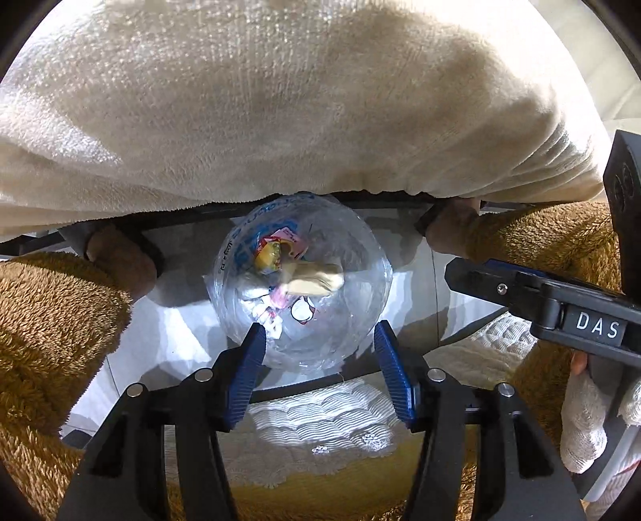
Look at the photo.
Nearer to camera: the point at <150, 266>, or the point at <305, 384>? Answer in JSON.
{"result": "point at <150, 266>"}

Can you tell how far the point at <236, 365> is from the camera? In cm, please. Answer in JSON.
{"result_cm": 8.5}

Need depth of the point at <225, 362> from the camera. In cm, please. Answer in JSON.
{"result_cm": 8.6}

